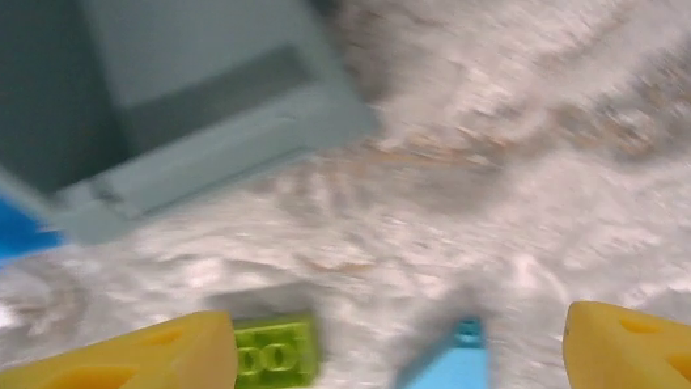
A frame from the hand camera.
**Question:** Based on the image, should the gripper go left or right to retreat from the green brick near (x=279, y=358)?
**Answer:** Right.

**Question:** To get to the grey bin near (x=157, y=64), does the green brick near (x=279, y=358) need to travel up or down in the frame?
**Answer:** Up.

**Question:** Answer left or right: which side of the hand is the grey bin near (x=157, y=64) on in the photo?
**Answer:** Left.

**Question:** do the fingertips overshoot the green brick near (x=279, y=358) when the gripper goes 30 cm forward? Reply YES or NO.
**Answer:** YES.

